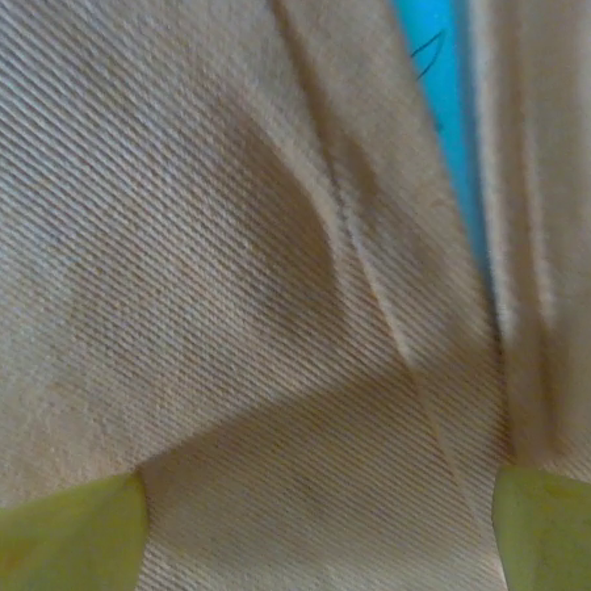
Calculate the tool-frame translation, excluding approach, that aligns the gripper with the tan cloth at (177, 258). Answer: left: 2 centimetres, up: 4 centimetres
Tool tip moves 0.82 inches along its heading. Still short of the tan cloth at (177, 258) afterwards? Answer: nope
